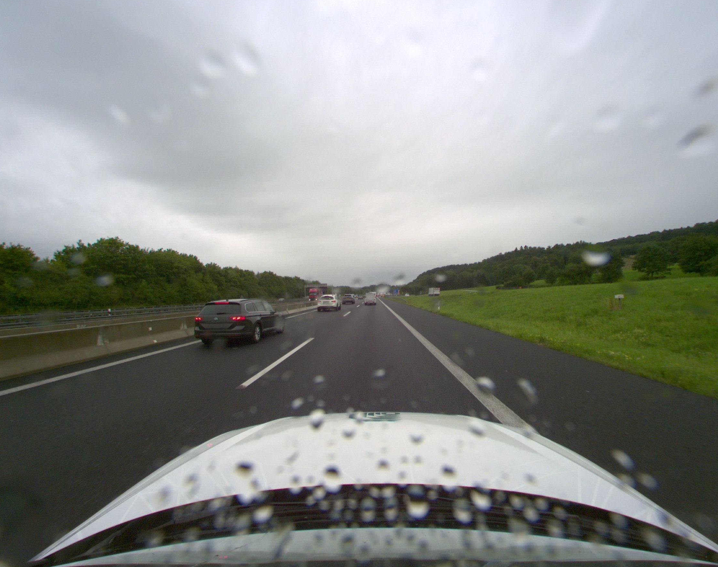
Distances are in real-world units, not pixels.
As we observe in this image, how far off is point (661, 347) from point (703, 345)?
2.60 feet

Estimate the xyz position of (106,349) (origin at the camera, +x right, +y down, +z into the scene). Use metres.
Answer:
(-6.69, 1.72, 8.53)

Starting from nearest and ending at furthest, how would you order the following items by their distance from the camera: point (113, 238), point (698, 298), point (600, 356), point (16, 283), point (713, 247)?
1. point (600, 356)
2. point (698, 298)
3. point (16, 283)
4. point (113, 238)
5. point (713, 247)

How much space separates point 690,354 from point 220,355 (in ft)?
38.4

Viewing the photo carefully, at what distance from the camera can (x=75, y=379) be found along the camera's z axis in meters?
6.30

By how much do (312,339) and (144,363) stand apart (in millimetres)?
4945

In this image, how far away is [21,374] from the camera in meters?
6.45

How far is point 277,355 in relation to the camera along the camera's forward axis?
808cm

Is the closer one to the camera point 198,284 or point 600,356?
point 600,356

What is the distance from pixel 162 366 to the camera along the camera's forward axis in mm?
7105

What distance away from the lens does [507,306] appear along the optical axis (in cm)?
2188

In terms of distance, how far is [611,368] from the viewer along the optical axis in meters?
6.02

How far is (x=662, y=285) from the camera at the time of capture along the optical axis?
49.1 ft

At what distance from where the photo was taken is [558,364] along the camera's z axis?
6343 millimetres

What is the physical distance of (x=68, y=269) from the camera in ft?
187

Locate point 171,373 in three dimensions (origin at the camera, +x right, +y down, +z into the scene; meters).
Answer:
(-3.73, 1.79, 6.39)

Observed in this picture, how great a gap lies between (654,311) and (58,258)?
282 ft

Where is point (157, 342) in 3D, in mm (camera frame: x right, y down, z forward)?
(-6519, 1915, 10375)

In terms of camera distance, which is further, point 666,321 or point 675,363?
point 666,321

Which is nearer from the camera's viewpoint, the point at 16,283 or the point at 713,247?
the point at 16,283

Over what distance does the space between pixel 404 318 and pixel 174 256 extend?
77.4 meters

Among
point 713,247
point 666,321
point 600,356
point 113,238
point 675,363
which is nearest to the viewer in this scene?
point 675,363

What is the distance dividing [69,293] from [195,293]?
1080 inches
